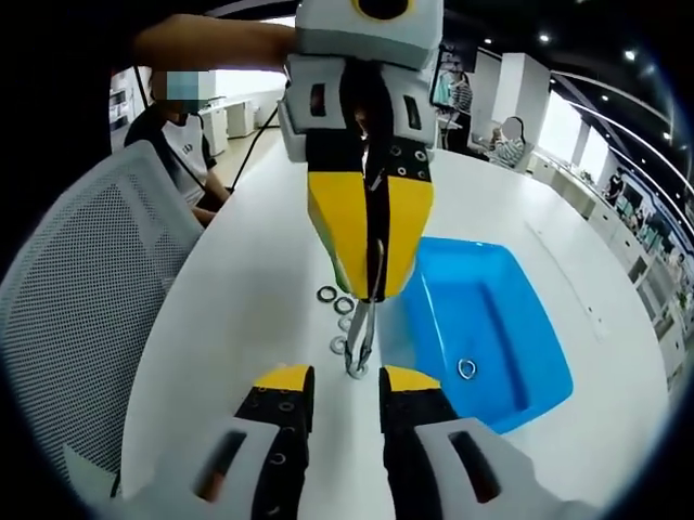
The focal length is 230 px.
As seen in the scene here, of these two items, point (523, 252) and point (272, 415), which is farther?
point (523, 252)

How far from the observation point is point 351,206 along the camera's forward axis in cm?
7.9

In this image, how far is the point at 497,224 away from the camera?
34.6 centimetres

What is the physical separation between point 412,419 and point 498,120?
14.759 ft

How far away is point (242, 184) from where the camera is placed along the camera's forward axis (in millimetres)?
365

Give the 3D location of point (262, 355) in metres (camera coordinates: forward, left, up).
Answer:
(0.159, 0.066, -0.071)

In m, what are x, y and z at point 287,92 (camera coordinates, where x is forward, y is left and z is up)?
(0.082, 0.028, 0.080)

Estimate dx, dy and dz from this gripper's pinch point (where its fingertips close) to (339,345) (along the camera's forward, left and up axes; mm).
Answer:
(50, 10, -2)

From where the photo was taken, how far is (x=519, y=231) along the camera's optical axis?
343mm

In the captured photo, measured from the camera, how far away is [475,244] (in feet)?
0.660

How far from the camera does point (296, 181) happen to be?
0.379m

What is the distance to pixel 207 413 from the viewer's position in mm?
117

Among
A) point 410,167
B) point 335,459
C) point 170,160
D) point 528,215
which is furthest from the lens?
point 170,160

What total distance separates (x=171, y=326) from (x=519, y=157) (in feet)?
8.051

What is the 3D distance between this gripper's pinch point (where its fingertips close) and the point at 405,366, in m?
0.059

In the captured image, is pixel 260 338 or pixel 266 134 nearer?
pixel 260 338

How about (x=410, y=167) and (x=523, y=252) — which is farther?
(x=523, y=252)

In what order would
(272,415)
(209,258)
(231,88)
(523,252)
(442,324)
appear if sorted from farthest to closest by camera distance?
(231,88)
(523,252)
(209,258)
(442,324)
(272,415)

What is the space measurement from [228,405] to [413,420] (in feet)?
0.443

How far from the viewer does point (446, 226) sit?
31.4cm

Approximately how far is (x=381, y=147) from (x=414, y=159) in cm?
1.5

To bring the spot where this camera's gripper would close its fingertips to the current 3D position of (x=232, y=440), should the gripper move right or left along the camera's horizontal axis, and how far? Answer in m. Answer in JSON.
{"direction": "left", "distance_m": 0.038}

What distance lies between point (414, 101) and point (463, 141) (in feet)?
8.240

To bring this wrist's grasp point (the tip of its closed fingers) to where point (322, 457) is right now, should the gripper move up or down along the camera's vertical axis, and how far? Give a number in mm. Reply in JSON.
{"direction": "down", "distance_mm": 64}

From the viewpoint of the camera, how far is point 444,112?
5.335 ft

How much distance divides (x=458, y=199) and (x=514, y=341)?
0.302 metres

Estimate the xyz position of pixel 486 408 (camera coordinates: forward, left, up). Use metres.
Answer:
(0.132, -0.111, -0.116)
